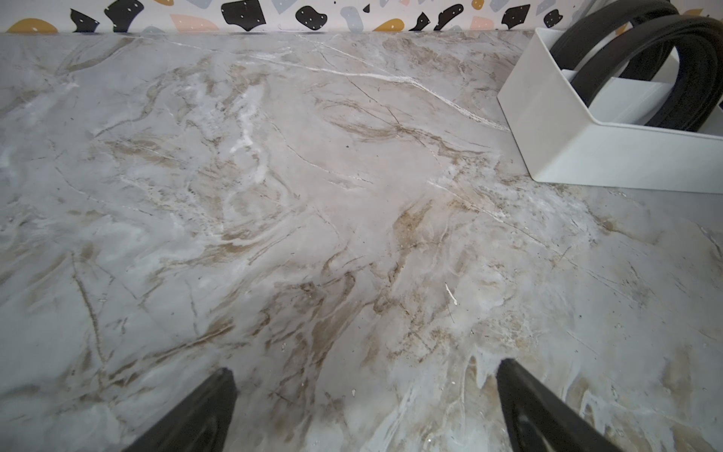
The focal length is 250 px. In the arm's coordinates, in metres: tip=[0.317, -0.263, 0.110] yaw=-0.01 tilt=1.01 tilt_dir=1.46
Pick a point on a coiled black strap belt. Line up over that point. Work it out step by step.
Coiled black strap belt: pixel (649, 36)
Going straight down, the gripper lands at: (337, 386)
Gap right in the picture ≈ 0.262 m
Gap up in the picture ≈ 0.257 m
Picture right, in the arm's axes = (cos(yaw), sin(yaw)) = (cos(-0.01), sin(-0.01)) = (1.000, -0.010)
Picture up, in the arm's axes = (-sin(yaw), cos(yaw)) = (0.010, 1.000)
Move = gap right * picture right + gap up * picture up = 0.262 * (1.000, -0.010) + 0.257 * (0.010, 1.000) = (0.265, 0.254) m
Target = tip + move = (0.317, -0.263) + (0.265, 0.254) = (0.582, -0.009) m
Length of the move = sqrt(0.265^2 + 0.254^2) = 0.367 m
Lined up already (within 0.02 m)? 0.367 >= 0.02, so no
